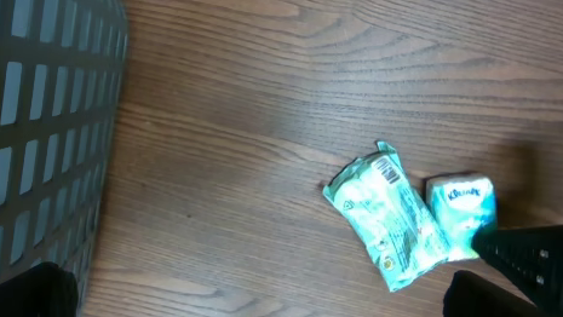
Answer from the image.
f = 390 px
The offset in depth of pixel (197,26) relative to pixel (68,214) is 9.9 cm.
From the look of it, pixel (520,154) is 38.9 cm from the camera.
The distance between the lens and pixel (237,142) is 37.3 cm.
As the crow flies, pixel (107,113) to pixel (68,214) is 9.3 cm.
From the lens, pixel (107,113) is about 31.0 cm away.
The distance between the lens and pixel (84,144) is 26.0 cm.
The range from the camera to pixel (35,155) is 18.4 cm.
